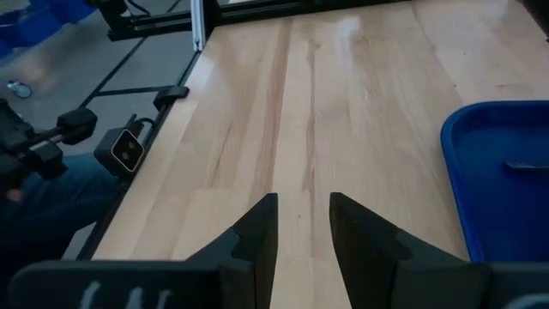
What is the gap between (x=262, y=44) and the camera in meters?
0.53

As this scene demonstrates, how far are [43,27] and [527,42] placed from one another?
12.853 ft

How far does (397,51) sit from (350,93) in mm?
128

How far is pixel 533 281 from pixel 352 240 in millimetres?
48

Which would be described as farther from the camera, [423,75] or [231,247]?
[423,75]

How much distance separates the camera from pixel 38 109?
2.35 metres

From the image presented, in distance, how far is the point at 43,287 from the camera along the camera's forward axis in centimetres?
3.6

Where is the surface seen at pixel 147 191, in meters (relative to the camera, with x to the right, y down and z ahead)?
(-0.153, 0.043, 0.329)

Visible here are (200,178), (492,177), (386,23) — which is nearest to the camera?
(492,177)

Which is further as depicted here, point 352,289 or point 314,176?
point 314,176

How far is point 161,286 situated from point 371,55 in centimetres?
46.9

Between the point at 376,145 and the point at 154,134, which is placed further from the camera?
the point at 154,134

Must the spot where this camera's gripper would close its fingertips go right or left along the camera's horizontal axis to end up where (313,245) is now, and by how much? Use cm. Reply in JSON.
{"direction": "right", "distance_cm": 2.4}

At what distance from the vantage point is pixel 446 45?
0.42 m

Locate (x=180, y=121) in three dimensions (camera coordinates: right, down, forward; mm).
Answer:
(-140, -50, 411)

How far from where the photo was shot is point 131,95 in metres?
2.21

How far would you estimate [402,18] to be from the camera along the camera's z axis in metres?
0.50

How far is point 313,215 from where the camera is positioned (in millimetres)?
270

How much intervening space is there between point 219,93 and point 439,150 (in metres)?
0.32

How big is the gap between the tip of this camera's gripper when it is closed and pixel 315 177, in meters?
0.19

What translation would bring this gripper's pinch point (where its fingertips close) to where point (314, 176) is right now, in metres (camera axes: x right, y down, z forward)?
(0.032, 0.004, 0.192)

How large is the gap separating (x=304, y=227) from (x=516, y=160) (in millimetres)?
220

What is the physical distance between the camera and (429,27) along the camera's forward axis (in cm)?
46.2

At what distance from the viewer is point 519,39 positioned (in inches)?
15.67

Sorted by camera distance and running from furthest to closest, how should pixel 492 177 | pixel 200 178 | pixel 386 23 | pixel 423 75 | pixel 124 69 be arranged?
1. pixel 124 69
2. pixel 386 23
3. pixel 423 75
4. pixel 200 178
5. pixel 492 177

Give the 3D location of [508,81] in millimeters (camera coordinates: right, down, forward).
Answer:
(293, -92, 346)

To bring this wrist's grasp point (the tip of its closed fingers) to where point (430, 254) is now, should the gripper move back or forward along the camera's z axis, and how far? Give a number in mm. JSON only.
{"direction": "back", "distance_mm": 49}
